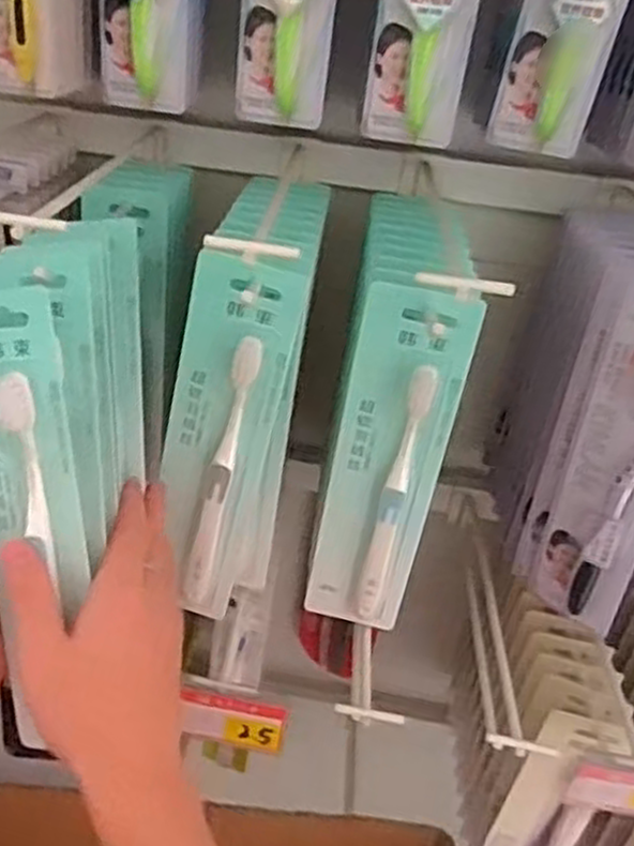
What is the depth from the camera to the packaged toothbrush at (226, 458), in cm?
48.0
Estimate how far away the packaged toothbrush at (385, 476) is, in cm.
48.2
